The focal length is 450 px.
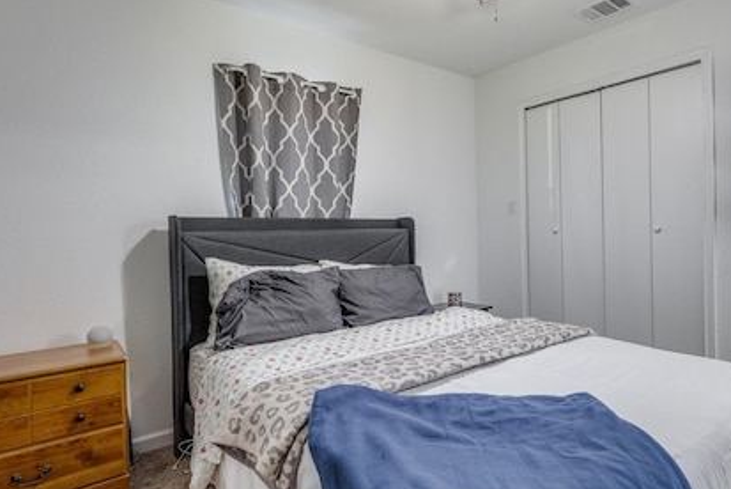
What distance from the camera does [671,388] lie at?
1420 mm

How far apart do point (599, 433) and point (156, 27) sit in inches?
112

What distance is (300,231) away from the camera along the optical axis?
2923 millimetres

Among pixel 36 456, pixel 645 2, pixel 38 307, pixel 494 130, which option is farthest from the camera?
pixel 494 130

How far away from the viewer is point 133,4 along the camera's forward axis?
2.52 m

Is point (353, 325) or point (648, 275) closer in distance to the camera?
point (353, 325)

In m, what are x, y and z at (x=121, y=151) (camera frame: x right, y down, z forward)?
(-1.29, -0.50, 2.49)

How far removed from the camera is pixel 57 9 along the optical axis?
7.64 feet

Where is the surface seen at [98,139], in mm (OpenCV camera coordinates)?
(-1377, -551, 2425)

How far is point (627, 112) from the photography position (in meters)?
3.07

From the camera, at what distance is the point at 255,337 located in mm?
2203

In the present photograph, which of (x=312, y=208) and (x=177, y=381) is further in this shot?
(x=312, y=208)

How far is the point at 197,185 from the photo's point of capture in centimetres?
273

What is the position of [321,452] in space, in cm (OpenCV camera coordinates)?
(-11, 52, 116)

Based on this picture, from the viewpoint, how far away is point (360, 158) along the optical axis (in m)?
3.41

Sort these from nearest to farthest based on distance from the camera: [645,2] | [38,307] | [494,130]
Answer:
[38,307] < [645,2] < [494,130]

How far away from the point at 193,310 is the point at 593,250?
2800 mm

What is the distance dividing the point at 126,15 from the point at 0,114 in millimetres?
812

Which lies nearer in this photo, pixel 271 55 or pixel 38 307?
pixel 38 307

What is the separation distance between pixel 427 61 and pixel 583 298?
229 cm

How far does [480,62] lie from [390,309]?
2386 millimetres

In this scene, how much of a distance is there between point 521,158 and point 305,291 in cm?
234

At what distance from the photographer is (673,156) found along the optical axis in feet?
9.33
